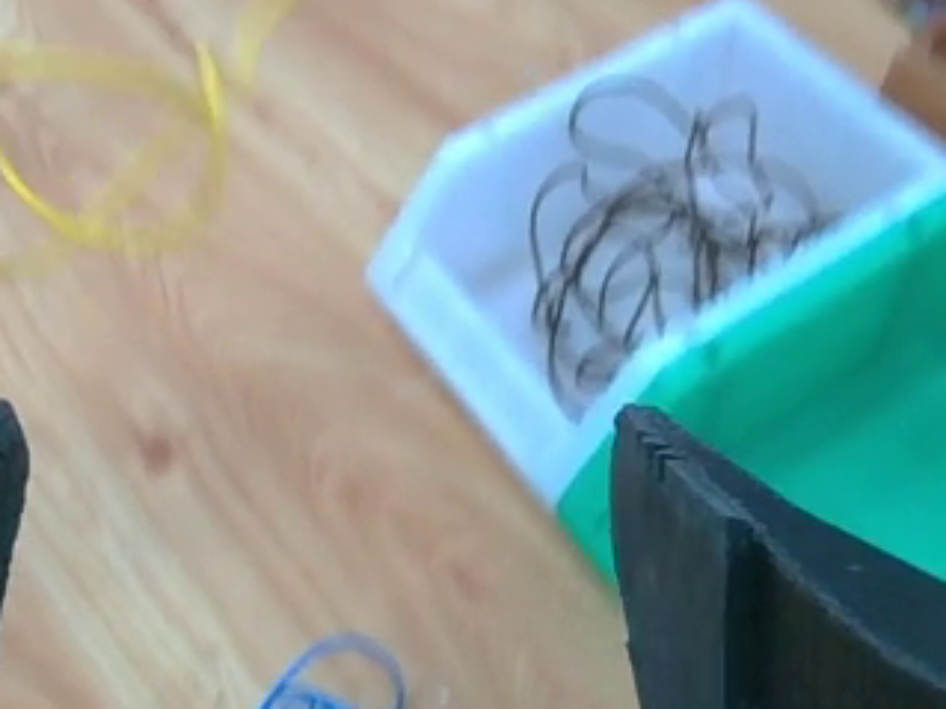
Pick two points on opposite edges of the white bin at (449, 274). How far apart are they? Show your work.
Actual size ≈ 18.7 cm
Opposite edges: (439, 370), (829, 61)
Apparent size = √((829 − 439)² + (370 − 61)²) = 498 px
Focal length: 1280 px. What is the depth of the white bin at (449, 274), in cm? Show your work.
Distance = focal length × actual size ÷ apparent size = 1280 × 18.7 ÷ 498 = 48.1 cm
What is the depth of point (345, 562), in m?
0.45
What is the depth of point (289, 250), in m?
0.55
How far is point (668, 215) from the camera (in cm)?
51.9
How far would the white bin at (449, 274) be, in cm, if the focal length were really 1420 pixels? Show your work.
Distance = focal length × actual size ÷ apparent size = 1420 × 18.7 ÷ 498 = 53.3 cm
